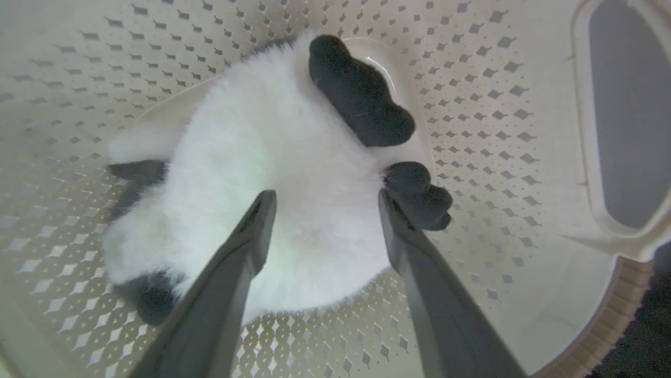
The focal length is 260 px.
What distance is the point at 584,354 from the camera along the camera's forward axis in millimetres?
109

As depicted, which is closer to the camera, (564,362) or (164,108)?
(564,362)

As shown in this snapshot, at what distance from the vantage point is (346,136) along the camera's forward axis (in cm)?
11.1

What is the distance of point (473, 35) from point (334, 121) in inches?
3.71

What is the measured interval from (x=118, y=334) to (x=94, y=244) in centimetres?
6.0

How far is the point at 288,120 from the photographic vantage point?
0.361 feet

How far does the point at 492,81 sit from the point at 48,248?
0.884ft

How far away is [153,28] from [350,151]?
116 mm

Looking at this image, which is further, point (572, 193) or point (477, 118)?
point (477, 118)

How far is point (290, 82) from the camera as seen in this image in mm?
108

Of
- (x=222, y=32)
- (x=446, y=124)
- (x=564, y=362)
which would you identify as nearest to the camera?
(x=564, y=362)

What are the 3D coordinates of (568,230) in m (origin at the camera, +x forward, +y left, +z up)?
(0.127, -0.122, -0.025)

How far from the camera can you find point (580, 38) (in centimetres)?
9.4

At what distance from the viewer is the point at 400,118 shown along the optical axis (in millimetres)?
103

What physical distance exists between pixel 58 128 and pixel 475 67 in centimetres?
25.1

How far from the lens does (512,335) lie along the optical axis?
134 millimetres

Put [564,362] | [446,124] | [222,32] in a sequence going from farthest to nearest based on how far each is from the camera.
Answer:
[446,124] > [222,32] > [564,362]

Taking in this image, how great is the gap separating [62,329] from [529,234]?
270 mm

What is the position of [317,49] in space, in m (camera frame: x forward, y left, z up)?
(0.101, 0.006, 0.053)

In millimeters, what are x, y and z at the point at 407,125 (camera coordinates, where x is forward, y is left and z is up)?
(104, -30, 23)

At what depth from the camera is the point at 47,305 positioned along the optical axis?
0.430 ft

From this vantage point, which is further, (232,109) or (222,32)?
(222,32)

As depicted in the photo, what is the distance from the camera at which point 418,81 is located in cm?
19.2
